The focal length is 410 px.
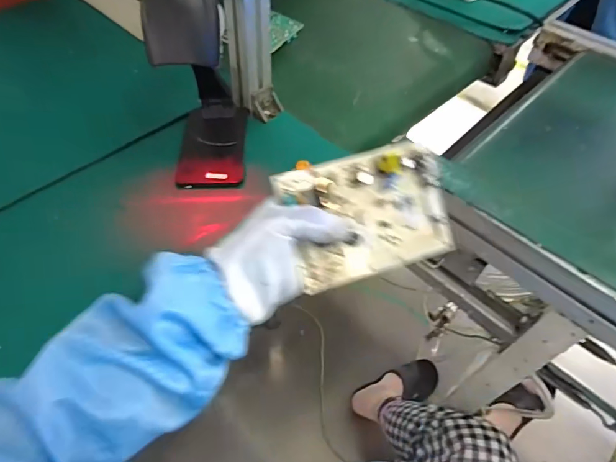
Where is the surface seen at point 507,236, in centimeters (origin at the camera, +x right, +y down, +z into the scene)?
(20.7, 0.6, 43.0)

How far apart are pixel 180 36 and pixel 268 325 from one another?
89.9 cm

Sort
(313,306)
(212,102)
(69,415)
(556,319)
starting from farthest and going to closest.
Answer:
(313,306)
(212,102)
(556,319)
(69,415)

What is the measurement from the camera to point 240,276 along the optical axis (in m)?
0.30

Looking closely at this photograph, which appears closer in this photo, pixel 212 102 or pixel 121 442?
pixel 121 442

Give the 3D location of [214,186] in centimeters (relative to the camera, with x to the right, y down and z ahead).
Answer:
(-11.1, -5.3, 47.3)

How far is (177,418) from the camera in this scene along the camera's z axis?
0.31m

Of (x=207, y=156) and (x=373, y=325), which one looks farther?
(x=373, y=325)

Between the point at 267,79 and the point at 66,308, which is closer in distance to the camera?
the point at 66,308

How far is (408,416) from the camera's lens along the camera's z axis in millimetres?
717

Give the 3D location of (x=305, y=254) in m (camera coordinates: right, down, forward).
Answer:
(-0.002, 0.019, 0.334)

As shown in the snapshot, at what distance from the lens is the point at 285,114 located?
56.6 cm

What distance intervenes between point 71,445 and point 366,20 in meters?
0.74

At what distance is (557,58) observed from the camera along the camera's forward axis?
2.273 ft

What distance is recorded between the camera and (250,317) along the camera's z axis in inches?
12.52

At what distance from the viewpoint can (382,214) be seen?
1.160ft

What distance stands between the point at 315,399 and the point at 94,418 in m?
0.87

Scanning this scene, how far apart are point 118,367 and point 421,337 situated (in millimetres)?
994

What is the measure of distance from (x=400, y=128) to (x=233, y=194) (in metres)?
0.27

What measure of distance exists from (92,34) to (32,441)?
32.22 inches

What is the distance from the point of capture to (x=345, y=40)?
68.4cm

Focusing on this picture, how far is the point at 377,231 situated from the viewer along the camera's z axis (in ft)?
1.16

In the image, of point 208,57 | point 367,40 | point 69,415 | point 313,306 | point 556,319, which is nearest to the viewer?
point 69,415
